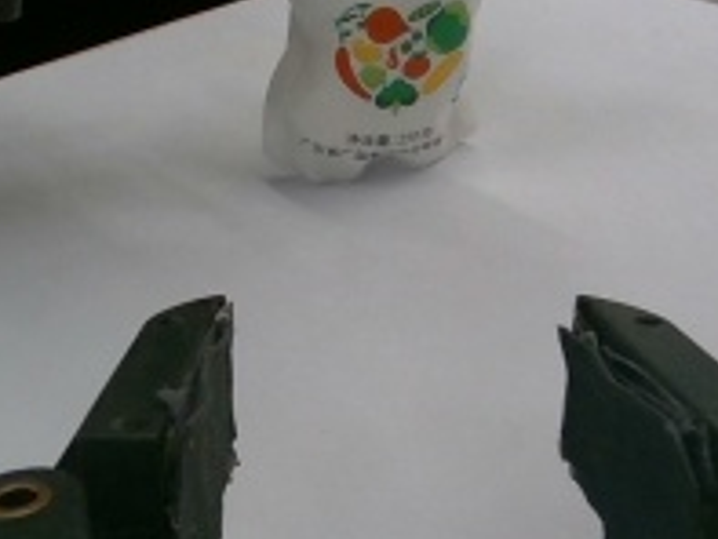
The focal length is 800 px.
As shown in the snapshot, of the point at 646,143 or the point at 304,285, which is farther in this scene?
the point at 646,143

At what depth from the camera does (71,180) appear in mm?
351

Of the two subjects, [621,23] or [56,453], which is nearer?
[56,453]

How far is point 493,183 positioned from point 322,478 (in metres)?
0.165

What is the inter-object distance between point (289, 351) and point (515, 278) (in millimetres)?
87

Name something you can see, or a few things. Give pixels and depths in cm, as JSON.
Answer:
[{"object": "pouch", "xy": [384, 1], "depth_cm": 28.1}]

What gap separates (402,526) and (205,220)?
6.45 inches

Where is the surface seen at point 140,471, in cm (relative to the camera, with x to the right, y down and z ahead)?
(-2.0, 1.9, 7.1)

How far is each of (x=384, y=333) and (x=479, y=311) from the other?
0.034 meters

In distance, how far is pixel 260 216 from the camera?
12.73 inches

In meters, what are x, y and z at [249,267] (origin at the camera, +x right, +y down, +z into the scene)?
(-0.041, 0.000, 0.298)

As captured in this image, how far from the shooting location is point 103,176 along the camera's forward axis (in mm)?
352

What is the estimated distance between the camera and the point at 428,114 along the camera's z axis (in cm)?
31.6

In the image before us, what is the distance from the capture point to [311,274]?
0.959 ft

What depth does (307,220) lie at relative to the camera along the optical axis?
0.321 meters

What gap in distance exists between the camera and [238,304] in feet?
0.918

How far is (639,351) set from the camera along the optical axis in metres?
0.086

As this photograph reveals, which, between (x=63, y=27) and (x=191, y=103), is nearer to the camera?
(x=191, y=103)
